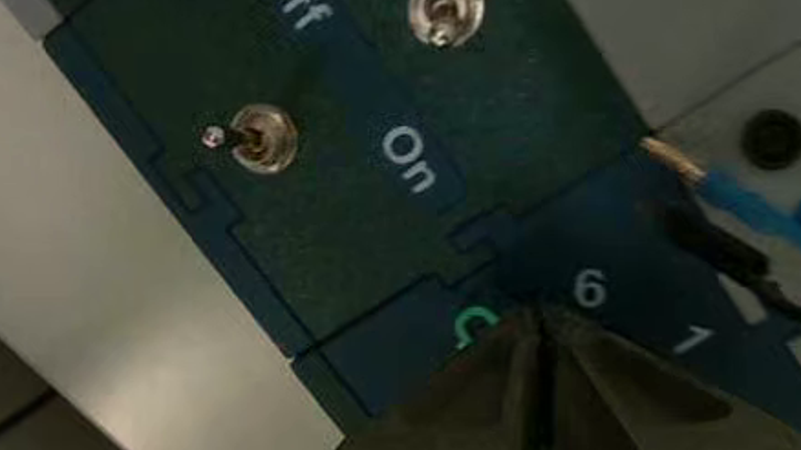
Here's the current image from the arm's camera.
What's the minimum gripper opening that fits around the jacks at column 770, row 139? Use millimetres. Roughly is fine.
14
Depth to the jacks at column 770, row 139, please. Use millimetres. Roughly is fine.
175
